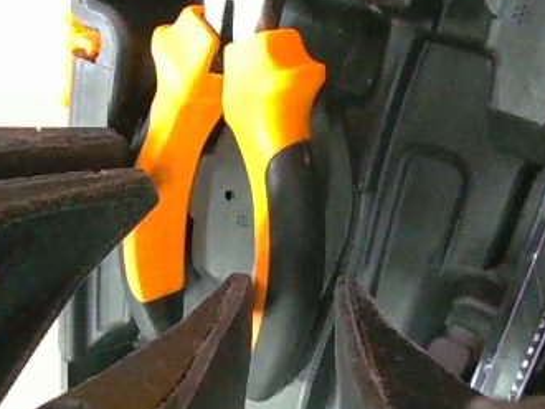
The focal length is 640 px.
Measured in 3D, the distance from the spot at (x=497, y=2) to the spot at (x=403, y=149) is 2 in.
From the lens, the spot at (x=403, y=149) is about 6 in away.
Seen from the camera, of the spot at (x=497, y=2) and the spot at (x=266, y=211) the further one is the spot at (x=266, y=211).
Seen from the camera, the spot at (x=476, y=172) lies at a depth of 6 in.
The photo places the spot at (x=289, y=108) at a depth of 5 in.
